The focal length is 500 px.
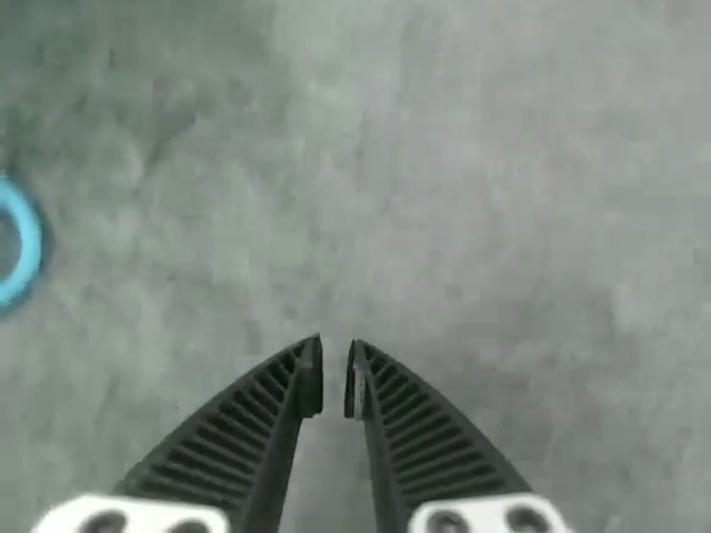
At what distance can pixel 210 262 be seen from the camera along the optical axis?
17.4 cm

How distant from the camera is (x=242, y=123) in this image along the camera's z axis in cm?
20.0

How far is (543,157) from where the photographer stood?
230mm

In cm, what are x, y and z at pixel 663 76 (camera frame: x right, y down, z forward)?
(16.3, -10.4, 27.4)

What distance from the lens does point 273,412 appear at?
10.3 cm

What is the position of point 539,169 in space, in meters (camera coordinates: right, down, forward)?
(0.078, -0.044, 0.226)

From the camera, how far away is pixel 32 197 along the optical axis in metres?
0.17

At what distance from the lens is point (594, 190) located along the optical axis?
0.748 ft

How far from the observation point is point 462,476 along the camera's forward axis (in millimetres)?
84

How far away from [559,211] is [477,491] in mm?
164

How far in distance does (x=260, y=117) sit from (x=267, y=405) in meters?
0.14

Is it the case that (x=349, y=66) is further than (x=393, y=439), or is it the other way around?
(x=349, y=66)

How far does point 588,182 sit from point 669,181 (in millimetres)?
46

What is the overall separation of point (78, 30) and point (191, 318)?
0.13 m

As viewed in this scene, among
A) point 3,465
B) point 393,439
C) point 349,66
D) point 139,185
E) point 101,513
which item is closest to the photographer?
point 101,513

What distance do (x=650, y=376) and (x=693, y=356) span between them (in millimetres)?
25

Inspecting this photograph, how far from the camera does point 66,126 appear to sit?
18.3cm

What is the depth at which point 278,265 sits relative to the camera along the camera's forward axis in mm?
179

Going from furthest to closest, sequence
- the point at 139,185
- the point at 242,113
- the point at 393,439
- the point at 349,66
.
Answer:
the point at 349,66 > the point at 242,113 > the point at 139,185 > the point at 393,439

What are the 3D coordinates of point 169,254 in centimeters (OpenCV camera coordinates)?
(-6.7, -0.4, 17.2)

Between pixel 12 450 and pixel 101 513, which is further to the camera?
pixel 12 450

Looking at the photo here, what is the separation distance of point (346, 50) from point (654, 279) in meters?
0.17

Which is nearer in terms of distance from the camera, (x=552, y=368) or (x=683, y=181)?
(x=552, y=368)
